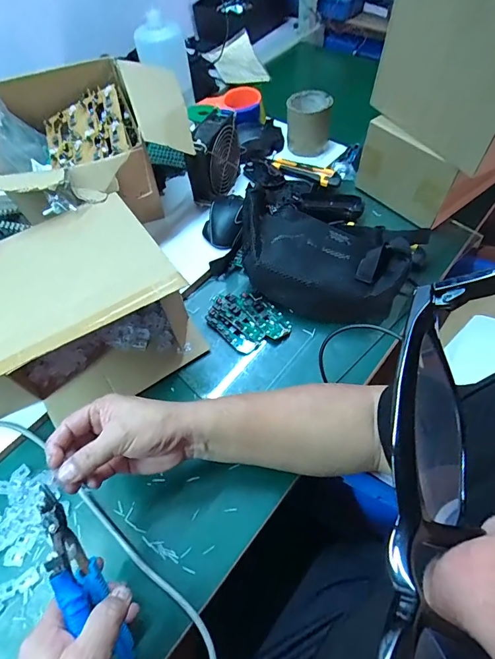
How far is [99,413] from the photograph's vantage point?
39.3 cm

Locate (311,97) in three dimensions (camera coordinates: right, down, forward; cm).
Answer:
(12.1, -43.6, 72.4)

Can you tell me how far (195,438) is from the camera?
1.286 ft

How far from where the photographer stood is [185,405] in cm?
39.7

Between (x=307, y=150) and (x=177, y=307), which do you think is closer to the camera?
(x=177, y=307)

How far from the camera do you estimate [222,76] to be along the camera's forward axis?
1037mm

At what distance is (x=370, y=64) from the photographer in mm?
1104

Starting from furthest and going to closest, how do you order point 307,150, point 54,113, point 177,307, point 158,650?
point 307,150 → point 54,113 → point 177,307 → point 158,650

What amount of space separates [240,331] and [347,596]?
0.381m

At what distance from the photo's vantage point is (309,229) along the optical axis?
23.04 inches

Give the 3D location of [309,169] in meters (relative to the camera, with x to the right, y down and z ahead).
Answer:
(0.114, -0.296, 0.714)

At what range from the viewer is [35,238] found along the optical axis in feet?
1.660

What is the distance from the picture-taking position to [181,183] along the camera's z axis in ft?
2.541

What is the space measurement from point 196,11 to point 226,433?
1.284 meters

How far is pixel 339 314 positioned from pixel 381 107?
326 millimetres

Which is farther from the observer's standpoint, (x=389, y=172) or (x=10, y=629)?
(x=389, y=172)

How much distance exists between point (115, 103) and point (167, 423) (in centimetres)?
50.9

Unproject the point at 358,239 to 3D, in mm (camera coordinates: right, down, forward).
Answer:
(168, -137, 587)

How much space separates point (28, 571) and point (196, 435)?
9.55 inches

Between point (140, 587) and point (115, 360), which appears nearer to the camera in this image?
point (140, 587)

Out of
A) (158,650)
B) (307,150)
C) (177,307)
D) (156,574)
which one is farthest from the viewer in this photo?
(307,150)

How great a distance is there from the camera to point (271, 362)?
1.761ft

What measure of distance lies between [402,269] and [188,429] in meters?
0.363
